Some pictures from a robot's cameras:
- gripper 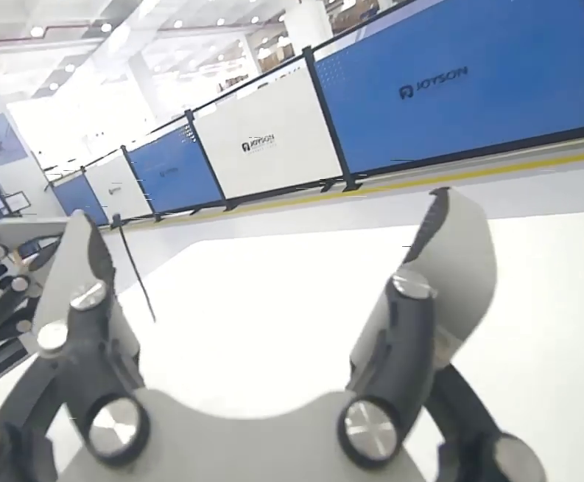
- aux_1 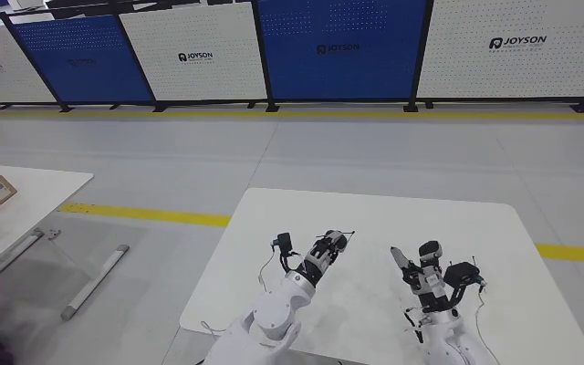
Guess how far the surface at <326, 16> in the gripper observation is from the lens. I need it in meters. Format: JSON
{"result_m": 9.02}
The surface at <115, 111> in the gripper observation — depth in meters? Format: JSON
{"result_m": 7.26}
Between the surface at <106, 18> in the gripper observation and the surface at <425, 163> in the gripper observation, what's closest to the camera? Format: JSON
{"result": "surface at <425, 163> in the gripper observation"}
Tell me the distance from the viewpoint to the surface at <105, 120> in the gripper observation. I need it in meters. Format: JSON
{"result_m": 7.12}
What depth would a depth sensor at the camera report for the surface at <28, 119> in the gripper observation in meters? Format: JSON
{"result_m": 6.10}
